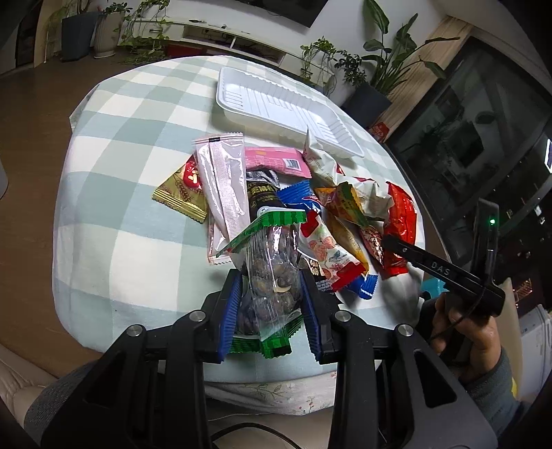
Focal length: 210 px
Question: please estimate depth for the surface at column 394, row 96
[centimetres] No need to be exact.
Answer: 207 cm

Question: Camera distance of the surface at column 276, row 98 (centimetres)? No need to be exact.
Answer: 45 cm

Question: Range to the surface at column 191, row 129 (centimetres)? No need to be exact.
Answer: 26 cm

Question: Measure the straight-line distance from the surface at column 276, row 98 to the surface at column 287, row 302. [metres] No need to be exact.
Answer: 0.48 m

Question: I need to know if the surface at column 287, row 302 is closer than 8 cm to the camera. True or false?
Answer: false

